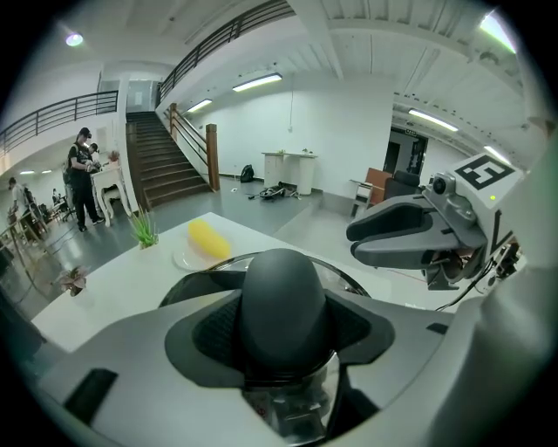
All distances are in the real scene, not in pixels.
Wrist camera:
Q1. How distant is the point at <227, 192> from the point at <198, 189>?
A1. ~2.0 ft

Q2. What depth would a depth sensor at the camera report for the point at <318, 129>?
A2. ~7.2 ft

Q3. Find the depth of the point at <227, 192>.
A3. ~7.7 ft

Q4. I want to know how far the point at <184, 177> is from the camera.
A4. ~7.3 ft

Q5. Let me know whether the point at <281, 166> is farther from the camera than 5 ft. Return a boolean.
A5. True

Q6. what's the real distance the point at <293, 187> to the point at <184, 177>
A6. ~7.6 ft

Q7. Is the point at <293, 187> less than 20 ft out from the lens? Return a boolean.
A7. True

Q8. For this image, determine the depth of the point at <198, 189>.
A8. ~7.4 ft

